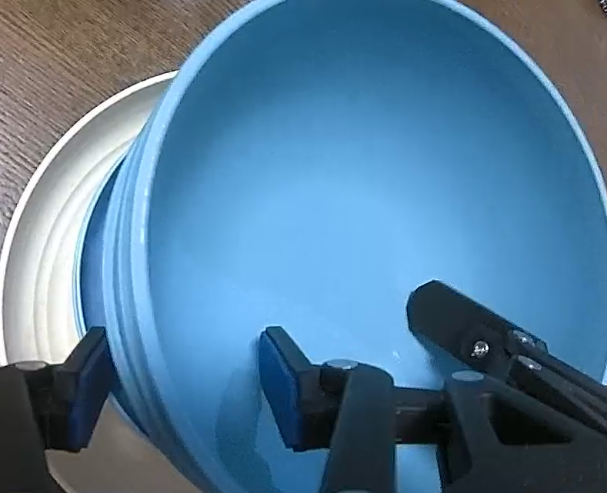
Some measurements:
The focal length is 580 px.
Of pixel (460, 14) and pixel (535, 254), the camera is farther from pixel (535, 254).
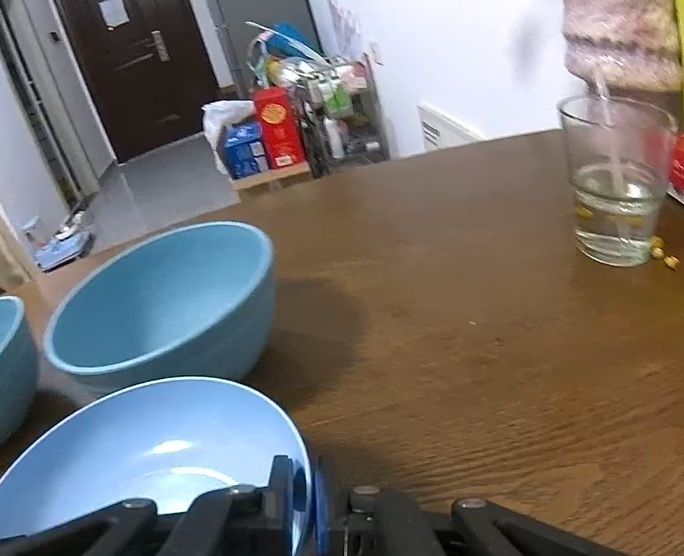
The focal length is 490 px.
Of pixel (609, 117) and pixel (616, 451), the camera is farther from pixel (609, 117).
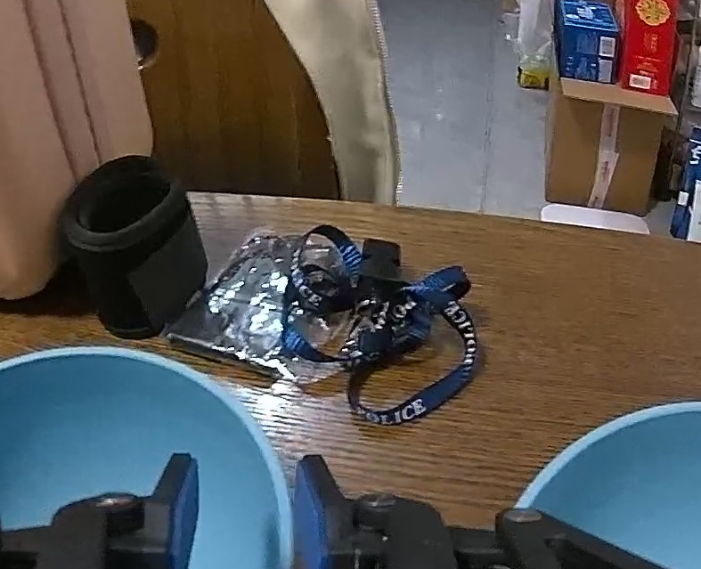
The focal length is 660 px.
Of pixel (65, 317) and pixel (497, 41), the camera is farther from pixel (497, 41).
